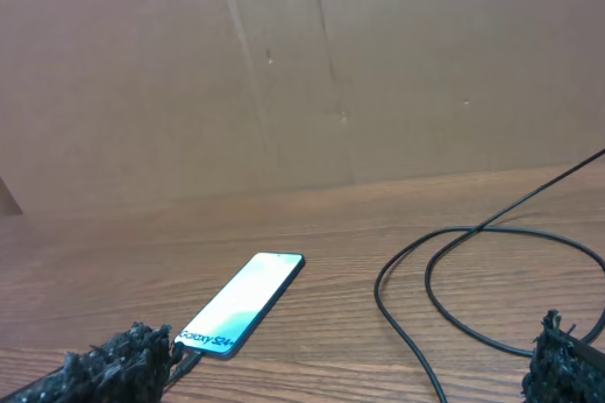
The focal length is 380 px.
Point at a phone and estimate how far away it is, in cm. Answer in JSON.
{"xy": [215, 333], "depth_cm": 37.6}
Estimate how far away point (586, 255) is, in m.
0.383
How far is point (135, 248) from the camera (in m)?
0.605
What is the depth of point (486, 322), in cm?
33.2
